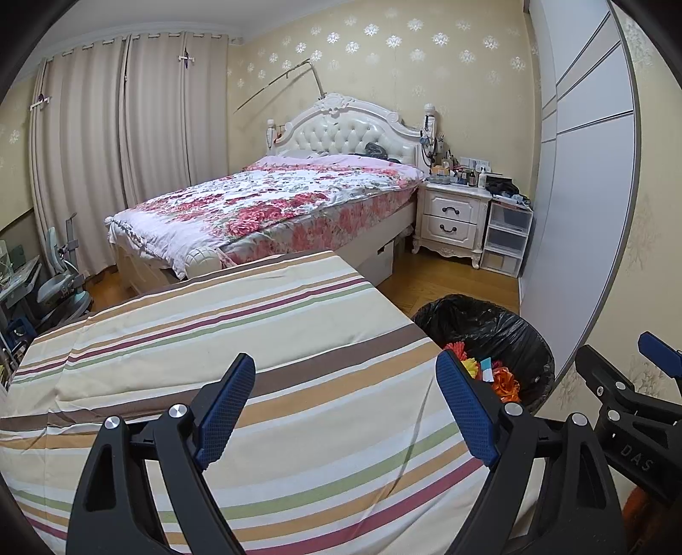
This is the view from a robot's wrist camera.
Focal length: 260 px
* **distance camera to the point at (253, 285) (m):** 0.413
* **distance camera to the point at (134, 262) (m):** 1.182
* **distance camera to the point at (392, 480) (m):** 0.163
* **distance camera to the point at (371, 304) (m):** 0.360
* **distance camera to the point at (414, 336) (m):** 0.302
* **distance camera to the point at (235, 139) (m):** 2.775
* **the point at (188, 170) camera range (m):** 2.396
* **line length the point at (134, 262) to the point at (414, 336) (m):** 1.621
